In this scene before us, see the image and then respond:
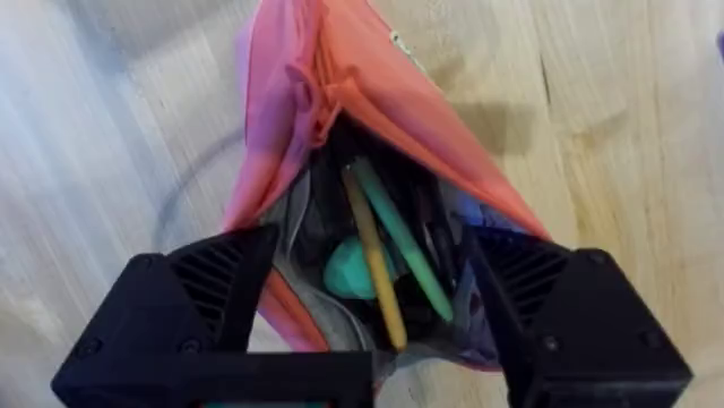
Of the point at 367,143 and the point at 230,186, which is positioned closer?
the point at 367,143

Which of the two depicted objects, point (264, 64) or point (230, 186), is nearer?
point (264, 64)

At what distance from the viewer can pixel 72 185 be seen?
0.821ft

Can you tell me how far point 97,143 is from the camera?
24.5 centimetres

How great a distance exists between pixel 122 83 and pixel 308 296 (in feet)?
0.549

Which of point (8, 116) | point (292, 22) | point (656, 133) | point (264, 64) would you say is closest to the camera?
point (292, 22)

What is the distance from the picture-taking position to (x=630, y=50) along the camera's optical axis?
249 millimetres

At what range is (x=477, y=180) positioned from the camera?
0.634 ft

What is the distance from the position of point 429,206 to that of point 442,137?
0.053 meters

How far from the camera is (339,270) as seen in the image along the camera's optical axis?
237 millimetres

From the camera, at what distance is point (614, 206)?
271 millimetres

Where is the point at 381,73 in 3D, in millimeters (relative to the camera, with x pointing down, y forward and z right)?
(-58, 192, 7)

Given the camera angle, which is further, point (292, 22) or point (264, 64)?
point (264, 64)

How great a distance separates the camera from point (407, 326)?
249 millimetres

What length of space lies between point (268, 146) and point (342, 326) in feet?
0.463

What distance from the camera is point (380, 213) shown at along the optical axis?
22.2 centimetres

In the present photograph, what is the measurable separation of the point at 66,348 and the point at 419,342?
23.3 cm

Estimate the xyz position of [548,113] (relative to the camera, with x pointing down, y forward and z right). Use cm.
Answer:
(-5.2, 25.4, 11.1)

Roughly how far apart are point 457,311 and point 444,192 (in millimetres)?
70

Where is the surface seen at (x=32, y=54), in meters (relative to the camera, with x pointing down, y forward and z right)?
(-0.080, 0.232, -0.188)

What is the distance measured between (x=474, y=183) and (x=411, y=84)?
0.180 ft

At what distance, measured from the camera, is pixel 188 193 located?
10.02 inches

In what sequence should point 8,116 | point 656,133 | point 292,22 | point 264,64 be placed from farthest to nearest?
point 656,133 → point 8,116 → point 264,64 → point 292,22
